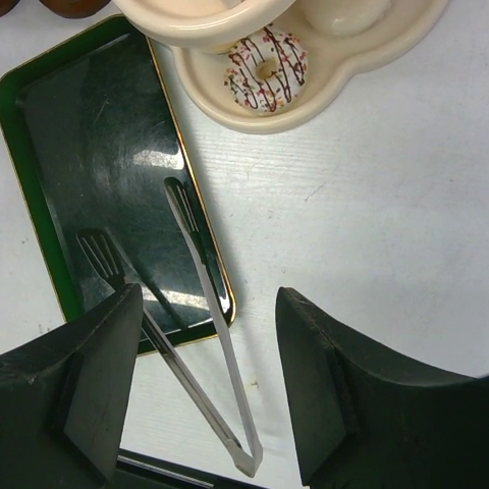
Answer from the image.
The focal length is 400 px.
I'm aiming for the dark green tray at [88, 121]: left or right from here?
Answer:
left
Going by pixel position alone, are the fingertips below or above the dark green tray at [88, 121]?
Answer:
Below
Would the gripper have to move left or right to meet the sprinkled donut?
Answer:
right
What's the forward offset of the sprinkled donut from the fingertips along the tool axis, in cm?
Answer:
24.6
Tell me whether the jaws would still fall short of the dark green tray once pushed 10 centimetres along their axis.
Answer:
Yep
